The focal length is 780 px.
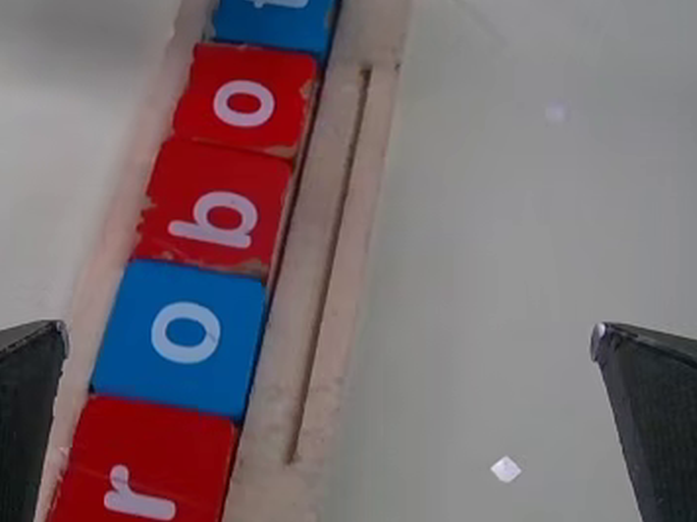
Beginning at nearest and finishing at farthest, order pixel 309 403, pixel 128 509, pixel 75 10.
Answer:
1. pixel 128 509
2. pixel 309 403
3. pixel 75 10

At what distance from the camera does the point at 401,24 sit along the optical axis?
212mm

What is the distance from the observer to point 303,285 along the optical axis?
0.563 ft

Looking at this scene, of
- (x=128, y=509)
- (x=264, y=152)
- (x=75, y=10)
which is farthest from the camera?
(x=75, y=10)

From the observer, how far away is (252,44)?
19.7cm

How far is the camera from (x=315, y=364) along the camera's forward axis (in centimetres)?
16.3

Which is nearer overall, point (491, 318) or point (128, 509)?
point (128, 509)

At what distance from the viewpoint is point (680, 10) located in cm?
22.8

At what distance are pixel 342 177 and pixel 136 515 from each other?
3.59 inches

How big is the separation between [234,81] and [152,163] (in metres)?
0.029

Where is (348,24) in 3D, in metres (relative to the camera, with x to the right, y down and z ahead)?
(-0.001, -0.063, 0.210)

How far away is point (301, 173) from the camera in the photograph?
0.612 feet

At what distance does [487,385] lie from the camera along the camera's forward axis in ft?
0.552

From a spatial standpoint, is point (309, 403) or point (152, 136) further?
point (152, 136)

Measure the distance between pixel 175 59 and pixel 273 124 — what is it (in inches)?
1.40

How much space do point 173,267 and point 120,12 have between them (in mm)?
86

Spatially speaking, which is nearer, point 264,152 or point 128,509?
point 128,509

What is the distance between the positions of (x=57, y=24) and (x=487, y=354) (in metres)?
0.141

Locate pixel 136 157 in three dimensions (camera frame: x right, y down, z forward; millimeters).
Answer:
(-51, -25, 184)

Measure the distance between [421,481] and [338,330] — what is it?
3.6cm

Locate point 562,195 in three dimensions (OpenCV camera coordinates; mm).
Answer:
(51, -16, 194)

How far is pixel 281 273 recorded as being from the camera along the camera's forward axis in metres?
0.172

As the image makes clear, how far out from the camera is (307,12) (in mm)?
203
